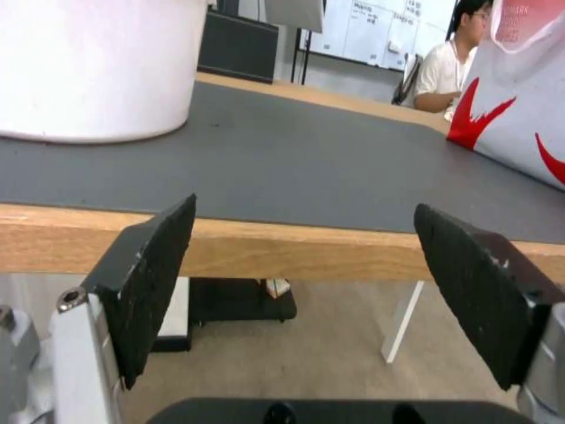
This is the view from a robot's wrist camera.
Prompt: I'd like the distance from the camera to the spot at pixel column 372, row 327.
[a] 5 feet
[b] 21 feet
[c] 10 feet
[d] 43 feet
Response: [a] 5 feet

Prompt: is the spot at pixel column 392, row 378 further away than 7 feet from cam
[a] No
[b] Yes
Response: [a] No

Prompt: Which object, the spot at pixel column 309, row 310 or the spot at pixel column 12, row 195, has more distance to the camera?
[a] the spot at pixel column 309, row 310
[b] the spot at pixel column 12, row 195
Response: [a] the spot at pixel column 309, row 310

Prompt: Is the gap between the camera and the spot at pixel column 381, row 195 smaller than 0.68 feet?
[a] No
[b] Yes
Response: [a] No

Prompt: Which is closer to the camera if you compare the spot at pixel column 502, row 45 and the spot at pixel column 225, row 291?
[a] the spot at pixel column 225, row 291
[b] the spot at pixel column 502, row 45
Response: [b] the spot at pixel column 502, row 45

